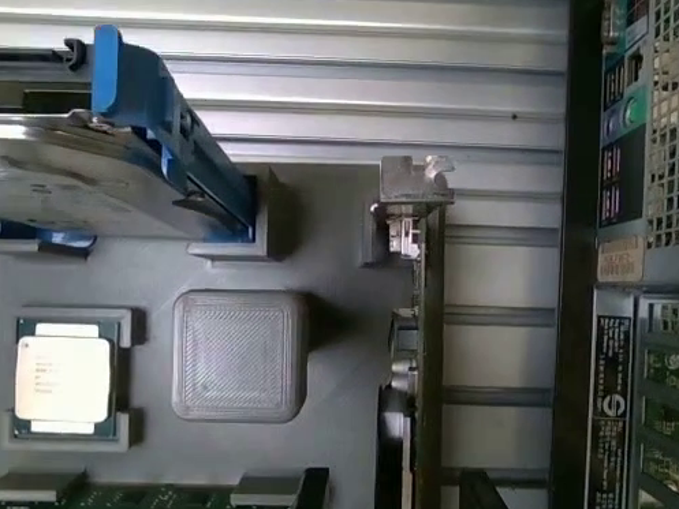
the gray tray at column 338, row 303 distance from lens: 10 in
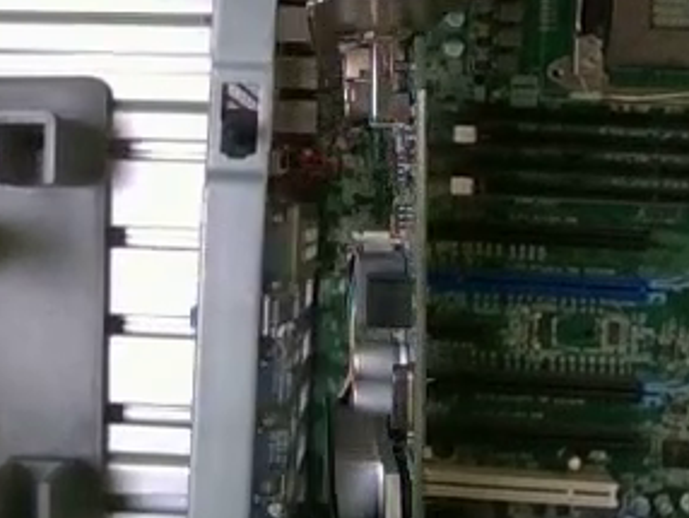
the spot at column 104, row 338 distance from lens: 16 in
